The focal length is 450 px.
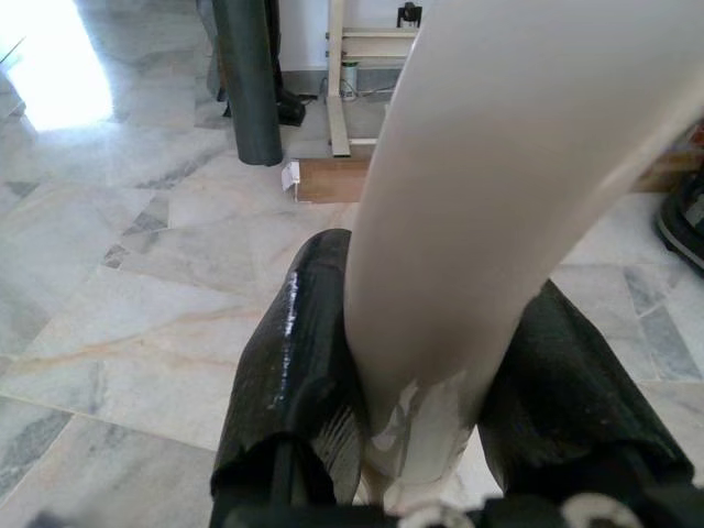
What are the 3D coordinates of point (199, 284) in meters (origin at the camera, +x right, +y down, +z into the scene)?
(-0.347, 0.059, 1.008)

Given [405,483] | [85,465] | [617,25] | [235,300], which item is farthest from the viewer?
[235,300]

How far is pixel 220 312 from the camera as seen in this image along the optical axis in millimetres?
956

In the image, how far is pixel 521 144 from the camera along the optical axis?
0.204 ft

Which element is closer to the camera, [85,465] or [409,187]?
[409,187]

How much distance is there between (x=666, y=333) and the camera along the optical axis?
0.970 metres

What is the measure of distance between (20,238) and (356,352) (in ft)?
4.291

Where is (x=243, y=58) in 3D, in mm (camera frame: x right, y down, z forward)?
(-268, -487, 1086)

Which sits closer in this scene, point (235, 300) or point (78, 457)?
point (78, 457)

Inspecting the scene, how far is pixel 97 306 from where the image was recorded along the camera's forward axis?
37.63 inches

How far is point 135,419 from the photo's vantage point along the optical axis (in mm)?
798

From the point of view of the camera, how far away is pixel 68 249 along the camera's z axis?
106.5 cm

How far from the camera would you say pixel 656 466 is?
69 millimetres

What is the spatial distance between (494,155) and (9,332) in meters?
1.120

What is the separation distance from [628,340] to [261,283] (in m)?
0.809

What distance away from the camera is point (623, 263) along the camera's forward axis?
1.116 metres

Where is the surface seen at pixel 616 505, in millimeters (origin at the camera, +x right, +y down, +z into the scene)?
(39, 36, 65)

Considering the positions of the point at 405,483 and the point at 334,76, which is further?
the point at 334,76

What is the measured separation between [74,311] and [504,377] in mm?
1080

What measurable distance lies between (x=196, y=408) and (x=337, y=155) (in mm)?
737

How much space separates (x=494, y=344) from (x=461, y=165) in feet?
0.087

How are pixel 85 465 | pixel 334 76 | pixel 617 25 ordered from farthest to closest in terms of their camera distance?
pixel 334 76 > pixel 85 465 > pixel 617 25

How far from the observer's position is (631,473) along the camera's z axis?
0.067m
